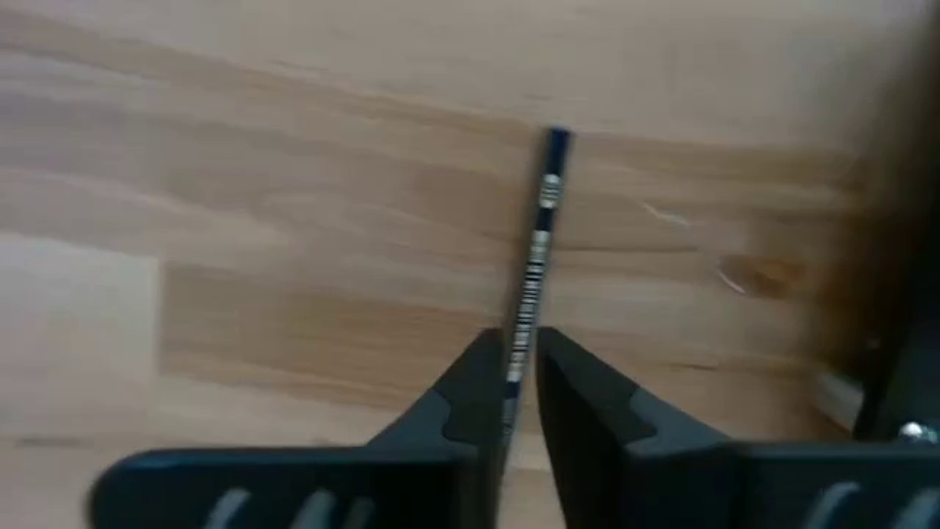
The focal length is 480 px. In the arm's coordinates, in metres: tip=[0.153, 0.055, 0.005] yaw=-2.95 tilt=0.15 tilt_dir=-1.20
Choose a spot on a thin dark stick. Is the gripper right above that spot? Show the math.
Thin dark stick: at (532, 252)
Where the gripper would land: (519, 316)
Error right in the picture ≈ 0.003 m
Error up in the picture ≈ 0.018 m
Picture right, in the arm's axes = (cos(yaw), sin(yaw)) = (cos(-2.95), sin(-2.95)) = (-0.982, -0.190)
Picture up, in the arm's axes = (-sin(yaw), cos(yaw)) = (0.190, -0.982)
Move = error right × picture right + error up × picture up = 0.003 × (-0.982, -0.190) + 0.018 × (0.190, -0.982) = (0.000, -0.018) m
Goal = tip + move = (0.153, 0.055) + (0.000, -0.018) = (0.153, 0.037) m
Distance to move = √(0.000² + (-0.018)²) = 0.018 m
Lined up (within 0.02 m)? 0.018 < 0.02, so yes
